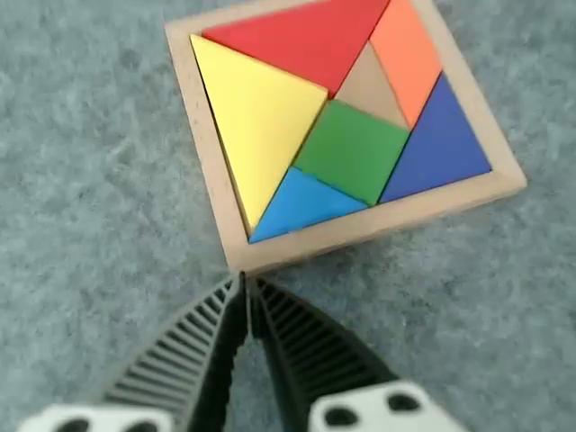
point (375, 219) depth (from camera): 0.156 m
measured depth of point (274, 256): 0.154 m
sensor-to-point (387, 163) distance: 0.164 m
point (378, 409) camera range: 0.071 m
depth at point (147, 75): 0.184 m
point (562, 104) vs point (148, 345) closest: Point (148, 345)
